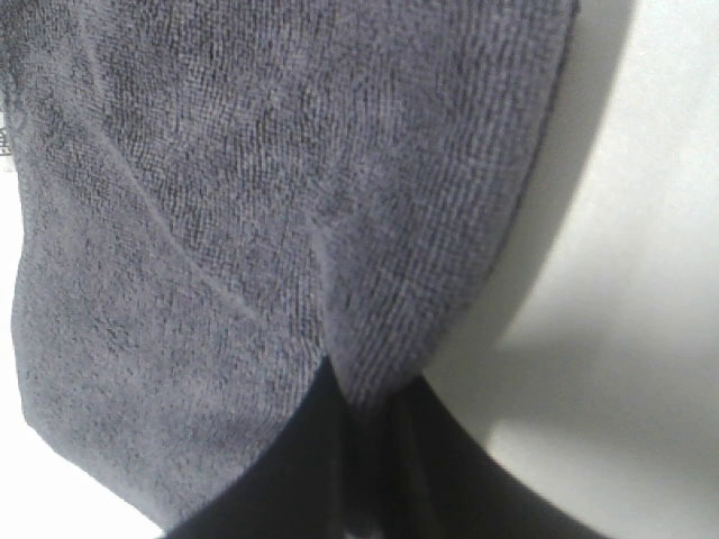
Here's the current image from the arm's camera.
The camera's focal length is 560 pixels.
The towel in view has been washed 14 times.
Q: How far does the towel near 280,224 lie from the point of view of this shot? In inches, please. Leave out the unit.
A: 4.8
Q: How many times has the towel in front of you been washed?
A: The towel has been washed 14 times.
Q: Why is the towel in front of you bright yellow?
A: The towel isn't bright yellow; it is a purplish grey.
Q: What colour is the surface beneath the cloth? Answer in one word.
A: White
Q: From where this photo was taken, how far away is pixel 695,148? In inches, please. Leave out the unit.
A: 3.4
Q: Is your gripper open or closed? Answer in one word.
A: Closed
